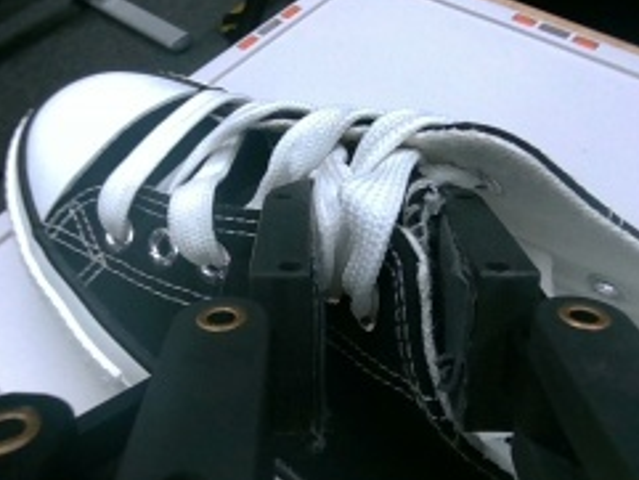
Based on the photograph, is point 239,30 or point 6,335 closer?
point 6,335

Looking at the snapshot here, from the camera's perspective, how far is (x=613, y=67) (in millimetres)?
210

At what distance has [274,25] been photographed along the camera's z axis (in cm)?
25.0

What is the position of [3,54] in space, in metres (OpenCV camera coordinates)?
(-0.935, -0.550, 1.716)

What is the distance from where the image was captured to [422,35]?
235 mm

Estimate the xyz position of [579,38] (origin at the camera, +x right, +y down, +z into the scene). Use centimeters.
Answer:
(10.0, -7.8, 22.0)

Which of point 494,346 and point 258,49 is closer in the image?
point 494,346

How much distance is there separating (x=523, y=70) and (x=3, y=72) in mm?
1804

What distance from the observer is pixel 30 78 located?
164.0 cm

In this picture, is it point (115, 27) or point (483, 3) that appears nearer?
point (483, 3)

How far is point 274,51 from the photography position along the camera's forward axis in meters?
0.240

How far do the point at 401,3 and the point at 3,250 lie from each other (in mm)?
185

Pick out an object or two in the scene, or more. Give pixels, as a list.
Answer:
- sneaker (205, 285)

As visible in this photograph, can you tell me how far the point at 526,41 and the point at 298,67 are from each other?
9.1 centimetres

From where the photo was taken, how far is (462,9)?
241mm

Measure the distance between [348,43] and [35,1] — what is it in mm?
1991

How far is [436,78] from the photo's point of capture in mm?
220

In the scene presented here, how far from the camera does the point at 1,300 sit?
7.23 inches
